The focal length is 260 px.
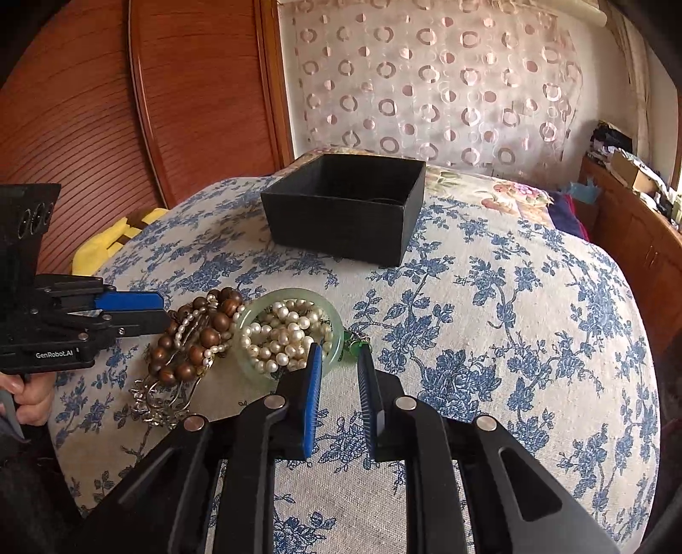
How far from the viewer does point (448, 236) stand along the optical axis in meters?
0.245

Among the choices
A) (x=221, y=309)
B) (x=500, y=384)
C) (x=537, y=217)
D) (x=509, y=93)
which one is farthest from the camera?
(x=509, y=93)

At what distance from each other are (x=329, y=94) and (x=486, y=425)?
2354mm

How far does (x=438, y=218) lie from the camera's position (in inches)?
10.65

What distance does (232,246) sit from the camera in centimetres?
26.4

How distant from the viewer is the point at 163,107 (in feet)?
2.008

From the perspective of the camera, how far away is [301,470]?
10.9cm

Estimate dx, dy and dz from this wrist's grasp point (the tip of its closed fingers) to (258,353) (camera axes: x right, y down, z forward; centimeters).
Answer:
(-5.0, 0.4, 2.1)

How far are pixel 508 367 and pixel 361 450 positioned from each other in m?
0.105

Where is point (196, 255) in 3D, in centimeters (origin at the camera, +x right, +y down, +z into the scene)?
(-16.0, -3.6, 26.1)

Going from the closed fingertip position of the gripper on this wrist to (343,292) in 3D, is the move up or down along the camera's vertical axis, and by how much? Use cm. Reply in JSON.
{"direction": "up", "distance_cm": 3.3}

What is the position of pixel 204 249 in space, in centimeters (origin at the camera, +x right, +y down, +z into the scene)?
(-15.2, -4.3, 26.7)

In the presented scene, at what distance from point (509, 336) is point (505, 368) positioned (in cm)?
2.8

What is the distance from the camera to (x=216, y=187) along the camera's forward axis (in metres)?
0.425

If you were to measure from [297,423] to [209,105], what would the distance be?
3.933 ft

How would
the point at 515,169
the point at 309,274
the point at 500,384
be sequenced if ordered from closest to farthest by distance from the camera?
1. the point at 500,384
2. the point at 309,274
3. the point at 515,169

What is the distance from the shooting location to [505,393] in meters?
0.126

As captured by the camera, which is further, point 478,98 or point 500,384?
point 478,98

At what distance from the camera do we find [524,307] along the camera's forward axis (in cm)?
17.0

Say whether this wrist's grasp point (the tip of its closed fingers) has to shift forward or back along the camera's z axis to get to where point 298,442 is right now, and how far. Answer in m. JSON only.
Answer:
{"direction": "back", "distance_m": 0.064}

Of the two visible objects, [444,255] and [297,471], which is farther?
[444,255]

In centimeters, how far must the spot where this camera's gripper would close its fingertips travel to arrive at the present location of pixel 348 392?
2.7

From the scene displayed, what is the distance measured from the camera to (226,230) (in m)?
0.293

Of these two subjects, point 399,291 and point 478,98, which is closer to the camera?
point 399,291

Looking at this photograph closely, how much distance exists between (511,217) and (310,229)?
0.814ft

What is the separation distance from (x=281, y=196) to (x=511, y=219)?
0.264m

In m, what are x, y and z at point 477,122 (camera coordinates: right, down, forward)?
(1.014, -1.216, 1.454)
